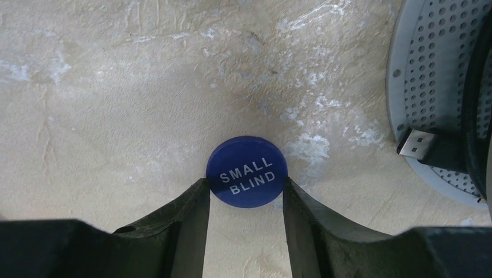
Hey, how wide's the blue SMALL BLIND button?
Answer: ~0.046 m
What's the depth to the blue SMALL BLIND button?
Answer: ~0.140 m
